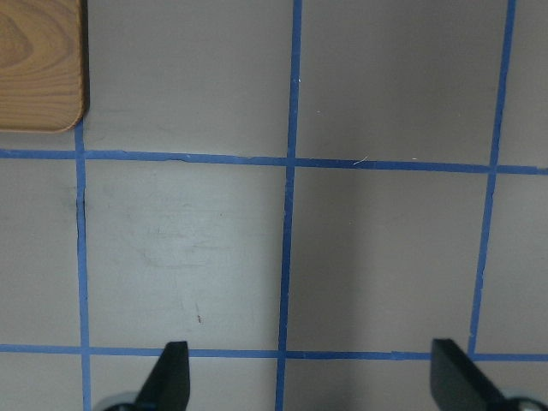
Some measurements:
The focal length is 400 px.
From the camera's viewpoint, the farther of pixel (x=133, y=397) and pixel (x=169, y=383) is pixel (x=133, y=397).
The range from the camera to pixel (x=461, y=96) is 45.7 cm.
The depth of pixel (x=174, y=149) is 45.5 cm.
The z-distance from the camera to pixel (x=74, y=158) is 45.3 cm.
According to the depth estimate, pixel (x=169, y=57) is 44.1 cm from the camera.
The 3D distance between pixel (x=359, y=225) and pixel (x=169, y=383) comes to 37.9 cm.
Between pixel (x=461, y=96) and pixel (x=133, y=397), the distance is 54.0 cm.
